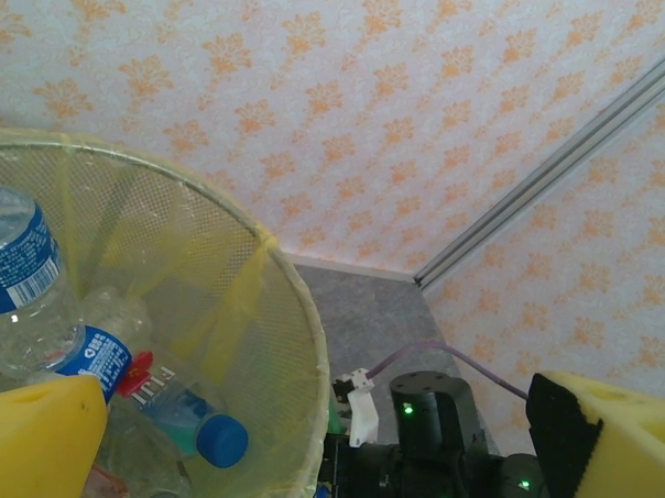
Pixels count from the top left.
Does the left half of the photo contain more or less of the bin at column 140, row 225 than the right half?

more

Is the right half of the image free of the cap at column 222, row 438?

yes

